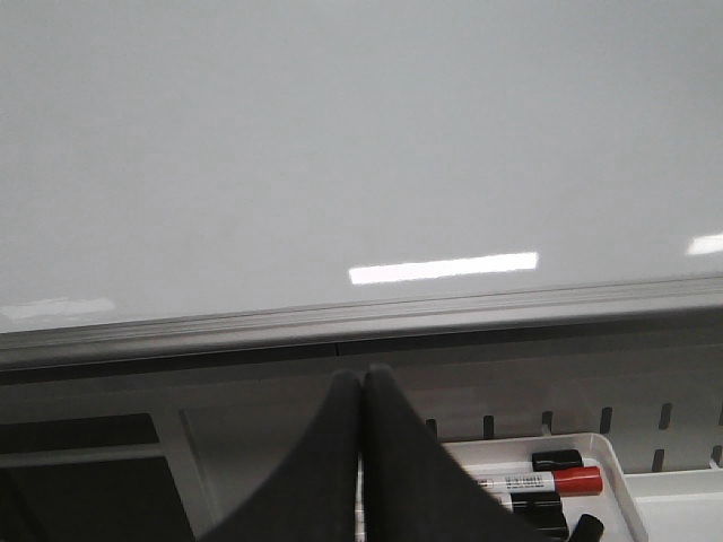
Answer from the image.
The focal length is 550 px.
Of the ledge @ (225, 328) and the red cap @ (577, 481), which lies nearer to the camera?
ledge
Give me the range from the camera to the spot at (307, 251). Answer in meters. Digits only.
0.314
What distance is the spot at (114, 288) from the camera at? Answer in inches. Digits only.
12.6
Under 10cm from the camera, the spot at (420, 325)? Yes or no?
No.
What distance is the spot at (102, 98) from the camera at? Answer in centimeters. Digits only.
33.2
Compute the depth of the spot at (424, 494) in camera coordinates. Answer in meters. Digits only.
0.071
